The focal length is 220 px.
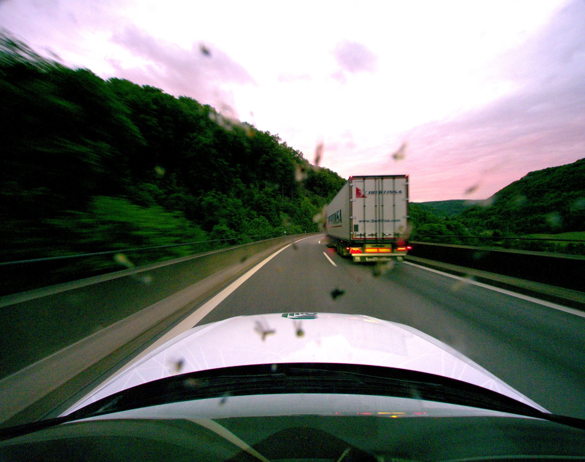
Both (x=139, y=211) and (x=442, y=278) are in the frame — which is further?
(x=139, y=211)

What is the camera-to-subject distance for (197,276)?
606 cm

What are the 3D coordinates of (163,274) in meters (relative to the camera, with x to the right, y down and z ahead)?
(-2.82, 0.93, 4.64)

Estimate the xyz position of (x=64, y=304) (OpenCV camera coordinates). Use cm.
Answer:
(-287, 91, 271)

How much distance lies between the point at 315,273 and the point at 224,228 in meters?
61.7

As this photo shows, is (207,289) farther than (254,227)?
No

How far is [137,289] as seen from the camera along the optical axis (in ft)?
12.8

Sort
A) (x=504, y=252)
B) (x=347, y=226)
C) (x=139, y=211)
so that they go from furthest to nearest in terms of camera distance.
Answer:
1. (x=139, y=211)
2. (x=347, y=226)
3. (x=504, y=252)

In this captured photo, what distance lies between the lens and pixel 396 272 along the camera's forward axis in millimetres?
8148

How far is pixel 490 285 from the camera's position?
5972mm

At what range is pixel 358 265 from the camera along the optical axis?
9.08m

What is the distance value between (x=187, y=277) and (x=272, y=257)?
23.6ft

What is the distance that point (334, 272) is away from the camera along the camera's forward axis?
7988 mm

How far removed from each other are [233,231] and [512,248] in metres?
67.1

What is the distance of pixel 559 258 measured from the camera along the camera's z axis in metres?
5.08

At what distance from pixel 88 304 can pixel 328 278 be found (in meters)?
5.60

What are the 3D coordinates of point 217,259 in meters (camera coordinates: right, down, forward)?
(-2.75, 1.04, 7.65)

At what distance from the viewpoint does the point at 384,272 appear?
28.0 ft

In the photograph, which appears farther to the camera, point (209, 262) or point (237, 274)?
point (237, 274)

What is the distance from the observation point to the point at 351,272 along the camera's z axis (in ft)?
28.5

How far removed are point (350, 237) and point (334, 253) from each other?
5.32m

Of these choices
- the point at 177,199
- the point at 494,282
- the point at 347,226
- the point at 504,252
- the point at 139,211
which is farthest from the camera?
the point at 177,199

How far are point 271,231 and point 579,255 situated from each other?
66.8m
